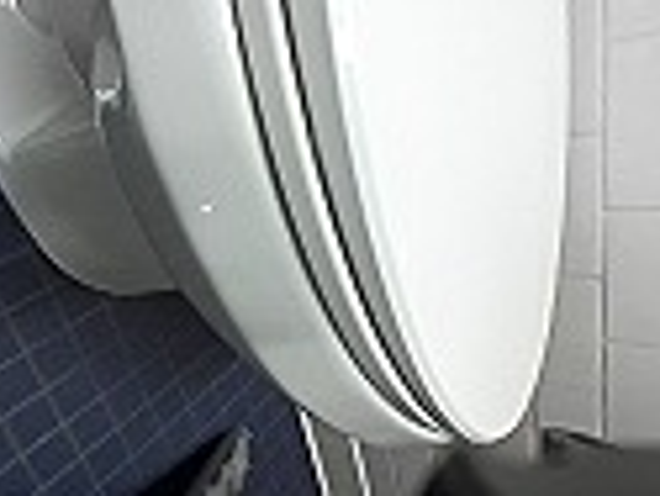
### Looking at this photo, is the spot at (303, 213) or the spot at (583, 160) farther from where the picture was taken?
That's the spot at (583, 160).

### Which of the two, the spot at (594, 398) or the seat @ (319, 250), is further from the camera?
It's the spot at (594, 398).

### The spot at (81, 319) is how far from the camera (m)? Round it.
Somewhere near 0.56 m.

